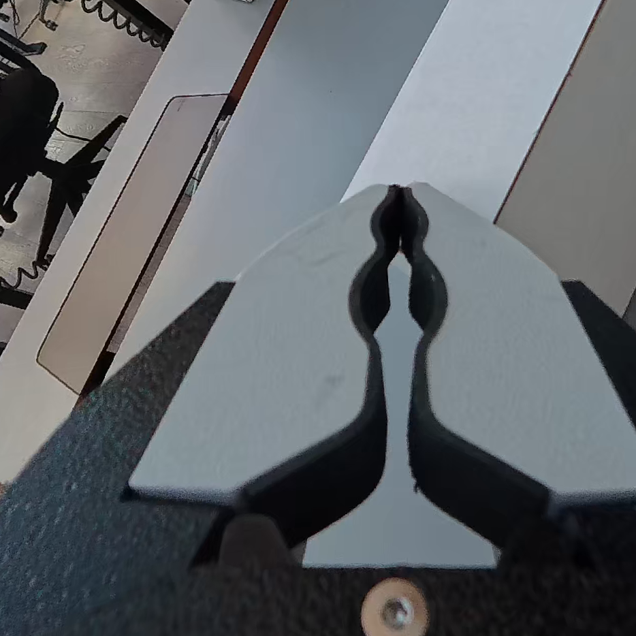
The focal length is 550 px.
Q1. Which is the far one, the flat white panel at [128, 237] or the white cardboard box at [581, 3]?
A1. flat white panel

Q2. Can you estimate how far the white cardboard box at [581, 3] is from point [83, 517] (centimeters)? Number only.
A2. 14.8

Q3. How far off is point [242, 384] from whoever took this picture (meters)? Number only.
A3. 0.080

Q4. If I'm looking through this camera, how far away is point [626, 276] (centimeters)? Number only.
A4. 18.2

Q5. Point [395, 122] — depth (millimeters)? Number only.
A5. 152

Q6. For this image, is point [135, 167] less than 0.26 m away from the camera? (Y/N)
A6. N

